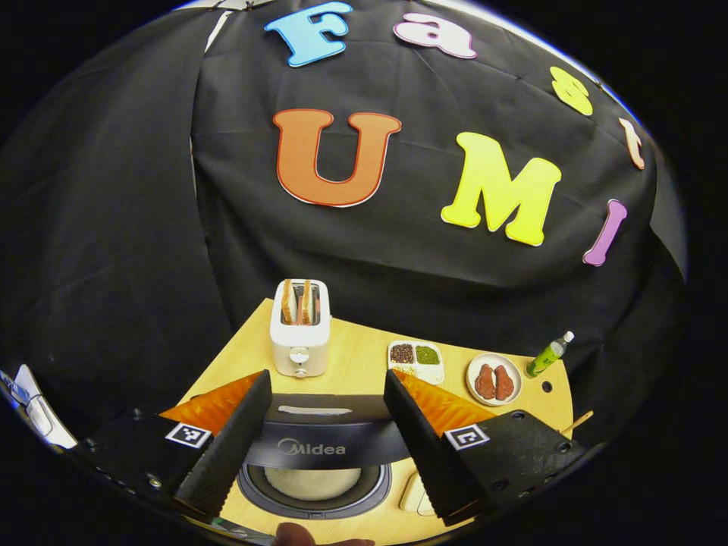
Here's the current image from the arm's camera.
Find out if pixel (247, 307) is farther than 450 mm from the camera
Reply YES or NO.
Answer:
YES.
Quick one: depth of pixel (259, 351)?
Answer:
506 mm.
the camera and pixel (529, 279) less than 300 mm apart? Reply YES or NO.
Answer:
NO.
Need depth of pixel (457, 391) from the camera.
Answer:
493 mm.
What's the camera's distance to pixel (415, 322)?
Answer:
770 mm.
